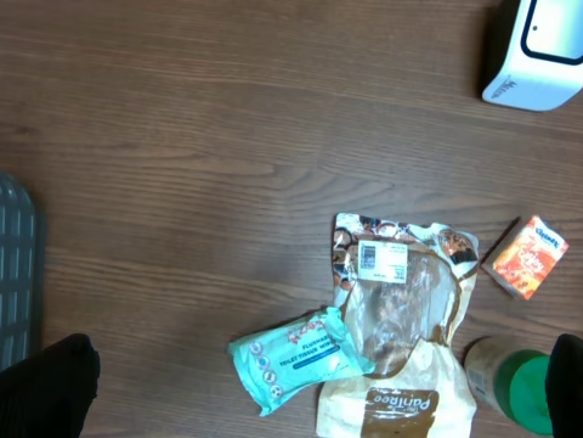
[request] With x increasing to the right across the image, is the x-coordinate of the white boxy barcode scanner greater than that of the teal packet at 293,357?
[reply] yes
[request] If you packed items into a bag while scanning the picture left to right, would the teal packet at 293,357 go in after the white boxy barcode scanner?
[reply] no
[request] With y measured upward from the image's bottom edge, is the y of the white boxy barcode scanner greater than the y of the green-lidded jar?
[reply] yes
